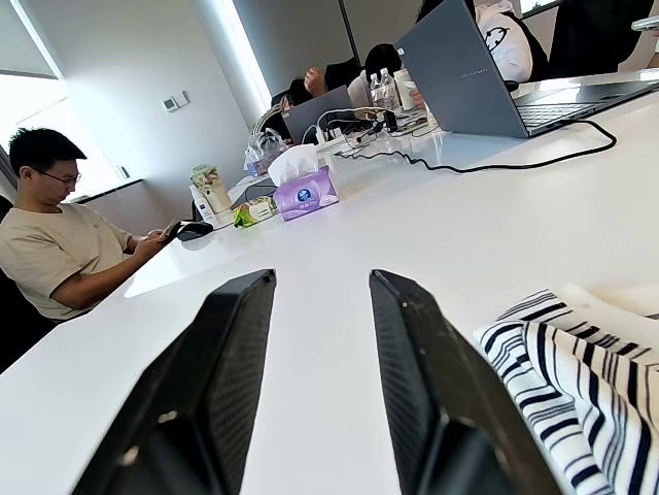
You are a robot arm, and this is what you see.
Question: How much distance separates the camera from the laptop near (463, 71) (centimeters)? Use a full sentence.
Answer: The z-distance from the camera to the laptop near (463, 71) is 53 cm.

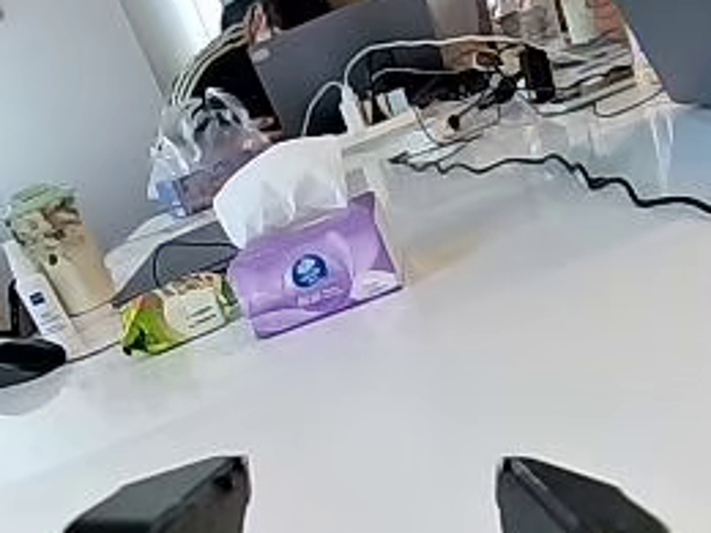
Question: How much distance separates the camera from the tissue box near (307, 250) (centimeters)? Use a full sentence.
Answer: The z-distance from the camera to the tissue box near (307, 250) is 61 cm.

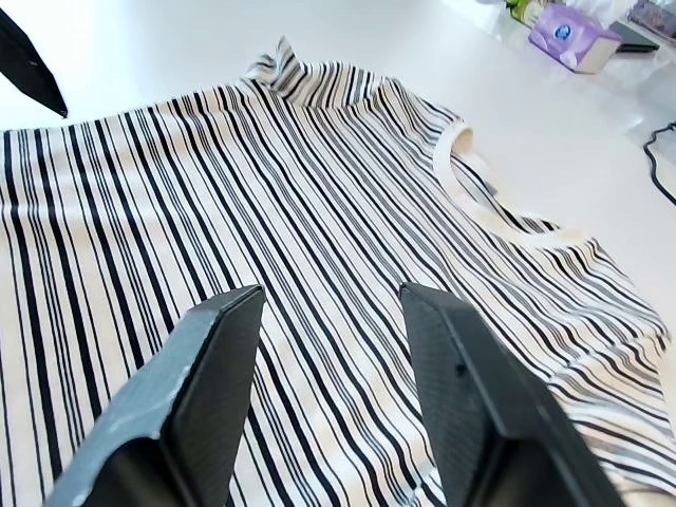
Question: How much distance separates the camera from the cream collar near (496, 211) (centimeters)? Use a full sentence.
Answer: The z-distance from the camera to the cream collar near (496, 211) is 28 cm.

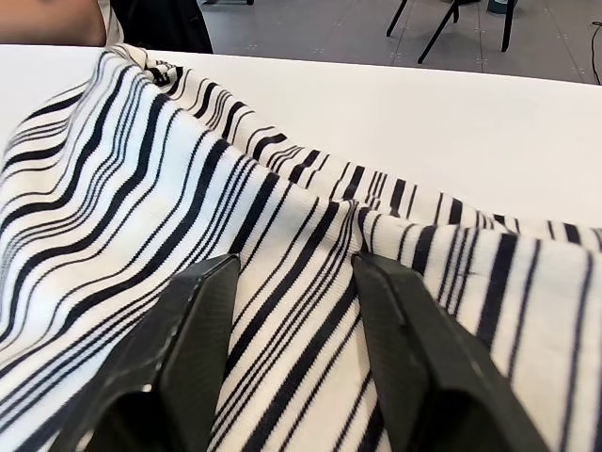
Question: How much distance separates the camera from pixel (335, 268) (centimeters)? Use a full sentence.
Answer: The z-distance from the camera to pixel (335, 268) is 10 cm.

